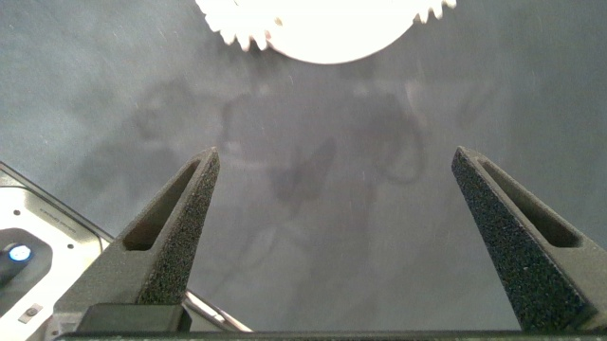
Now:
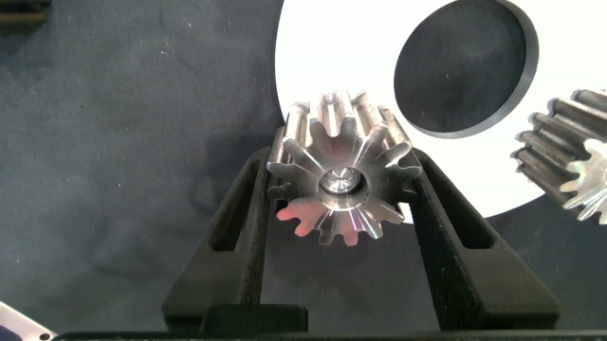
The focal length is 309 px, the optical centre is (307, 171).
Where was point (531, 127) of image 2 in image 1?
out of view
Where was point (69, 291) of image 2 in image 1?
[86, 170]
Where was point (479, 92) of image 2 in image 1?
out of view
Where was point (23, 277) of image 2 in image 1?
[51, 159]
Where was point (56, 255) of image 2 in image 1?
[74, 135]
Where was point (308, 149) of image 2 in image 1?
out of view
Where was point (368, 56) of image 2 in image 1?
out of view
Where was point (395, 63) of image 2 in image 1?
out of view
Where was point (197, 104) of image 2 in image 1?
out of view
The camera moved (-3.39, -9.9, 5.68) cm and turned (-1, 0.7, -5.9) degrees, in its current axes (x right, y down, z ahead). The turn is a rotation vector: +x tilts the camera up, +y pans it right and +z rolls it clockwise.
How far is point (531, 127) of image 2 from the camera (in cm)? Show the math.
Match in image 1: out of view, so can't triangulate
Estimated depth ≈ 12.1 cm
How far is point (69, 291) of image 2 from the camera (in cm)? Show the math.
Match in image 1: (86, 170)
Lens distortion: small
With the camera's turn undone = (86, 170) rotated by (1, -0.7, 5.9) degrees = (82, 141)
Disparity in y = 141 - 291 = -150 px
Pixels from centre = 141 - 171 = -30 px
Depth = (focal length · move down - pixels from centre · move ahead) / disparity = (309 · (-9.9) - (-30) · 5.68) / (-150) = (-3059.1 - (-170.4)) / (-150) = -2888.7 / (-150) = 19.3 cm
